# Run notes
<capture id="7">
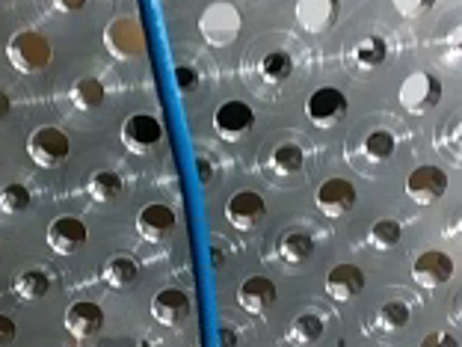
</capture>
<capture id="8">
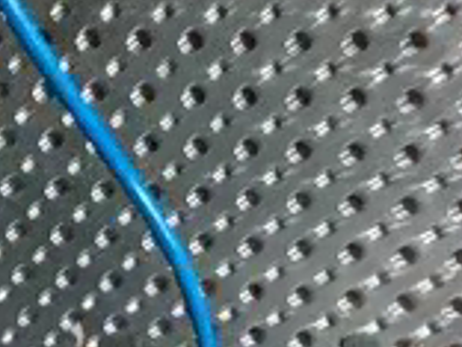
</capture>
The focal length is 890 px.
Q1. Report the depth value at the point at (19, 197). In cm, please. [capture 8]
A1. The depth is 36.6 cm.

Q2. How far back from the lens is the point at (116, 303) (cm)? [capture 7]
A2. The point at (116, 303) sits about 20.0 cm away.

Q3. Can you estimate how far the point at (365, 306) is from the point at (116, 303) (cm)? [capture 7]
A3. I'd say 5.7 cm.

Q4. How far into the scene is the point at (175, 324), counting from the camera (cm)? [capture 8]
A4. 36.8 cm, roughly.

